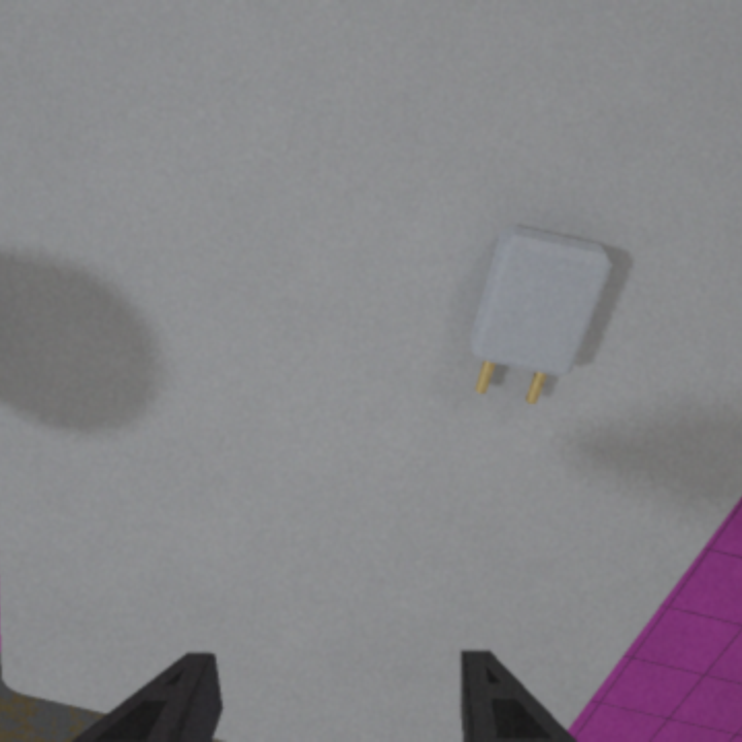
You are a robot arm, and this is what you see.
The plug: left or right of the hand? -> right
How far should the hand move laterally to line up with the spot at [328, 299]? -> left by 16 mm
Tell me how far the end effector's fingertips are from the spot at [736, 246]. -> approximately 180 mm
